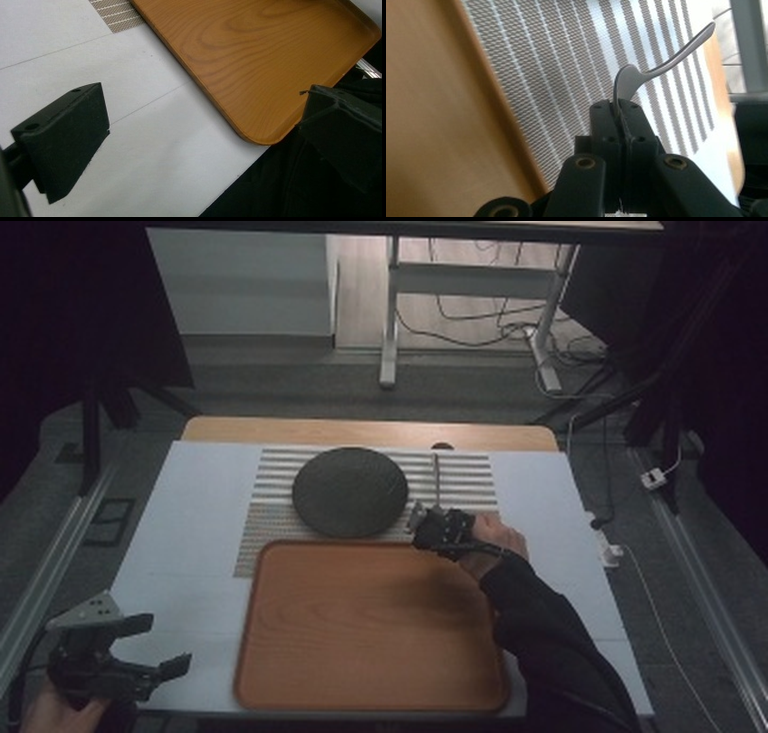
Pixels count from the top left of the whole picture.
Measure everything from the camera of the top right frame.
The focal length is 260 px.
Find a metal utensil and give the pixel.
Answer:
[666, 67]

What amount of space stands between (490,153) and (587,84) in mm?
72

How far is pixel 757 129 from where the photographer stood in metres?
1.205

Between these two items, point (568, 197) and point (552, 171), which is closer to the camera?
point (568, 197)

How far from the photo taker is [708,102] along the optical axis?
11.29 inches

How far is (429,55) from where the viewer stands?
4.11 inches

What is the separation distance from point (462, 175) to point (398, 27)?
0.063 m

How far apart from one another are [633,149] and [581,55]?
0.092 metres

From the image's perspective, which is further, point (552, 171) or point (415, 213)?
point (552, 171)

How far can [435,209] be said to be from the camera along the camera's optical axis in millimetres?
107

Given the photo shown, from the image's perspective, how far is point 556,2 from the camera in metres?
0.145

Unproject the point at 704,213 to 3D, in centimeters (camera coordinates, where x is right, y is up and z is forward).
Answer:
(2.7, -2.2, 5.3)

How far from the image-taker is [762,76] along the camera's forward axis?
1106 millimetres

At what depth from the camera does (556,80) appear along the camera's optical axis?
14.8cm

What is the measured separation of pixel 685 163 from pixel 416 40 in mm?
105

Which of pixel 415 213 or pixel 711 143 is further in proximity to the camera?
pixel 711 143

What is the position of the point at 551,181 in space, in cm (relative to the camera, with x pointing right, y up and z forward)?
(-1.5, -4.1, 14.7)

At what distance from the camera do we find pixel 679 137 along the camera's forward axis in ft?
0.797
